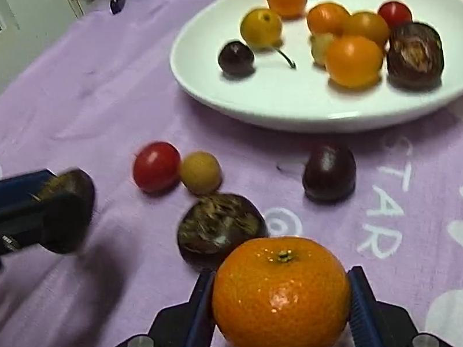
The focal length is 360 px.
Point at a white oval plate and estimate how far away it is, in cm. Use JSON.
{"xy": [278, 97], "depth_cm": 24.3}
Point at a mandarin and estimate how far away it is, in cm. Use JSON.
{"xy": [281, 293], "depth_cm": 9.8}
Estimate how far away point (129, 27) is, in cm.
40.4
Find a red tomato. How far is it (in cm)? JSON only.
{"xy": [156, 168], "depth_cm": 20.2}
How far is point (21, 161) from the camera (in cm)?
26.4
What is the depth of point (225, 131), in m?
0.240
